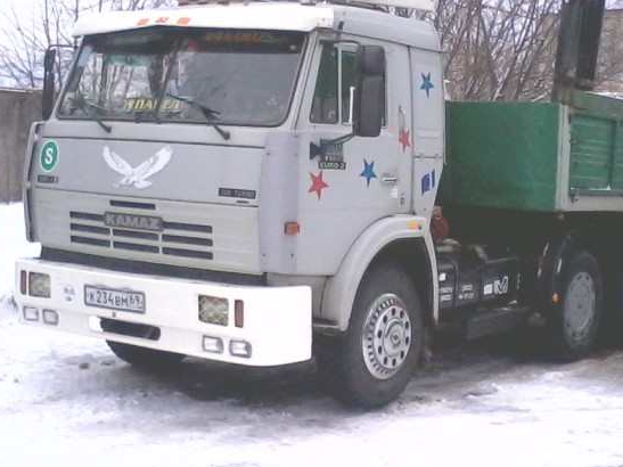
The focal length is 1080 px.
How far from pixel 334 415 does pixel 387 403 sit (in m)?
0.39

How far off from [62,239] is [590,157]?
13.8 ft

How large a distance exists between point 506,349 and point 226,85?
173 inches

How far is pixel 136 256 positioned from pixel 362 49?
6.38 ft

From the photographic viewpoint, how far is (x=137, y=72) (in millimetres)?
7174

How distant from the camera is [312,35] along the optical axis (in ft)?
22.0

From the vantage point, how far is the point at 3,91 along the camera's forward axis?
734 inches

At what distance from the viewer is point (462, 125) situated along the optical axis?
27.8ft

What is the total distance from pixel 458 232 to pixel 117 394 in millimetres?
2935

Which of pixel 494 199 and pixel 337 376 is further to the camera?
pixel 494 199

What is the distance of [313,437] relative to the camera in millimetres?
6753

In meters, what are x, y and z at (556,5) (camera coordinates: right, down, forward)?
(4.20, -3.92, 18.12)

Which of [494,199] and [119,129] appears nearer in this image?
[119,129]

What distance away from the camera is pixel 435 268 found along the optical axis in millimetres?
7595

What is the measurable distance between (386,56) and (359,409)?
2370 millimetres

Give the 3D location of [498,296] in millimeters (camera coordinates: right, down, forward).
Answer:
(1513, 513, 8676)

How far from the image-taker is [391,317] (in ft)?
23.8

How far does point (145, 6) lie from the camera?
8.60 meters

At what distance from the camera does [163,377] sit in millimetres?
8216

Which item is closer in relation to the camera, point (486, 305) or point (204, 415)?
point (204, 415)

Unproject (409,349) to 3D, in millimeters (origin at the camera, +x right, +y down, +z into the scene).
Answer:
(678, 797, 7452)
